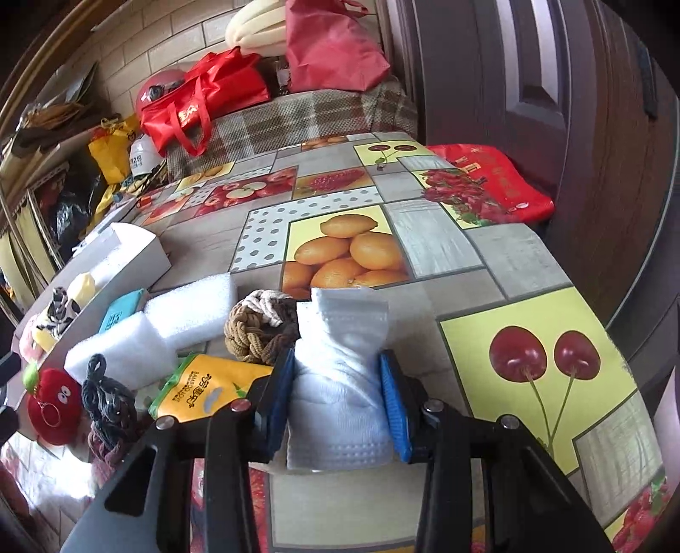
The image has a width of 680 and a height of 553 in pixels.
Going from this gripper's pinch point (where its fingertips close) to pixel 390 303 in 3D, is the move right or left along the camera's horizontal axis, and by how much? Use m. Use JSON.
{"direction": "right", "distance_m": 0.035}

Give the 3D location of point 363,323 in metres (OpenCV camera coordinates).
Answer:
(0.012, 0.016, 0.116)

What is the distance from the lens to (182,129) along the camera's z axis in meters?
0.536

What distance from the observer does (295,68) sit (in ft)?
1.616

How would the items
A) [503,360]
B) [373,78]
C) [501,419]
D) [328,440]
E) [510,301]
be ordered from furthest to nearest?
[373,78] > [510,301] > [503,360] > [328,440] > [501,419]

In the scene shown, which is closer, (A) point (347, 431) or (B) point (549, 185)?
(A) point (347, 431)

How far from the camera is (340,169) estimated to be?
364 millimetres

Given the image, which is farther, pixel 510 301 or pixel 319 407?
pixel 510 301

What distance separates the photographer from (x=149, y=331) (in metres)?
0.133

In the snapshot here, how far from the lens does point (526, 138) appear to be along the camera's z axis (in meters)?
0.395

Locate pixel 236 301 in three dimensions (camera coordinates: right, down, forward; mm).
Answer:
(-73, 10, 181)

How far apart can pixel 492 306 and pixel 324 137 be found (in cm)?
61.9

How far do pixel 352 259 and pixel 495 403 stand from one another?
0.147 m

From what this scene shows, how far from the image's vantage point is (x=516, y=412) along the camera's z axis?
0.331 ft

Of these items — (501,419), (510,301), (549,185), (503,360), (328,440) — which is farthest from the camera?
(549,185)

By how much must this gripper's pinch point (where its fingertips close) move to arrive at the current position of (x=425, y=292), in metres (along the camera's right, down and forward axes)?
(0.059, -0.033, 0.042)

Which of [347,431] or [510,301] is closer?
[347,431]

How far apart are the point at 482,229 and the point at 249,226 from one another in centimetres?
24.6

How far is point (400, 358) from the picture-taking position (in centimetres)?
14.2

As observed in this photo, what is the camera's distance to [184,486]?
48 mm

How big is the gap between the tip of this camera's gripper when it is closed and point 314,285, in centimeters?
7.9

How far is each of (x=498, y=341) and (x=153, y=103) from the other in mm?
954

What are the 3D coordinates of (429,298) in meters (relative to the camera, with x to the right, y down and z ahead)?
(0.062, 0.007, 0.167)

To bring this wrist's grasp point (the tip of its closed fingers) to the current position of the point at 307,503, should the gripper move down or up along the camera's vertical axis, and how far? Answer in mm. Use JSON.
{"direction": "down", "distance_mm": 63}

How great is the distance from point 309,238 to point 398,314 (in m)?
0.120

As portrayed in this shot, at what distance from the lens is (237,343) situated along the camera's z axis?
143 millimetres

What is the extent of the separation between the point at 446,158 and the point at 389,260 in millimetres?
532
